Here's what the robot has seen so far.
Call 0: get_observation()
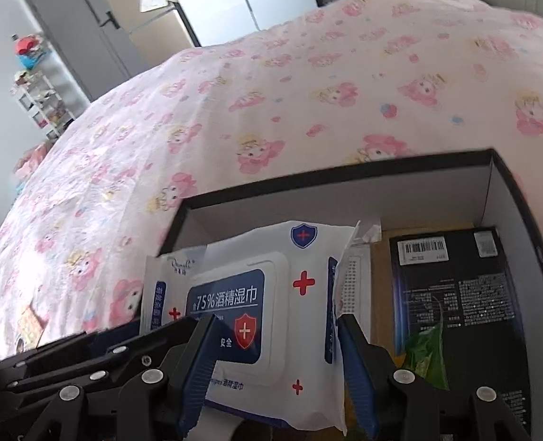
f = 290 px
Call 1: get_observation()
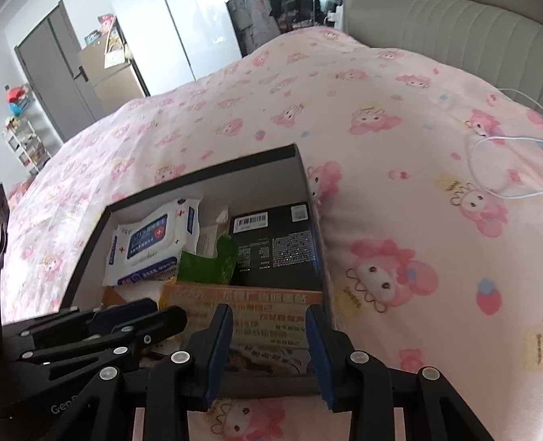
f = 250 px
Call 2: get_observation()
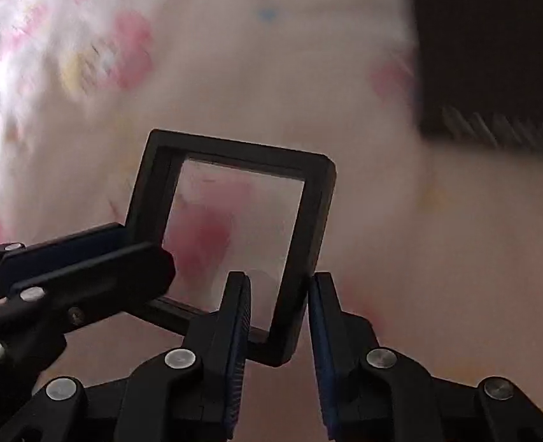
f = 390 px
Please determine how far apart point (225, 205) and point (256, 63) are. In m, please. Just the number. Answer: 0.091
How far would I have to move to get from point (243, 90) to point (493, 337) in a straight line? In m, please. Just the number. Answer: 0.170
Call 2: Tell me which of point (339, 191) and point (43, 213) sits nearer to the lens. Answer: point (339, 191)
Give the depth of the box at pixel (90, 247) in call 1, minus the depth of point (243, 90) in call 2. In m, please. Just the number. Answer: 0.067
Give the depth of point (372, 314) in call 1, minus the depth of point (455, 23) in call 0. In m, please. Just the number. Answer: -0.244
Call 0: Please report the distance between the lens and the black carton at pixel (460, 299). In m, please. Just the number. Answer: 0.178
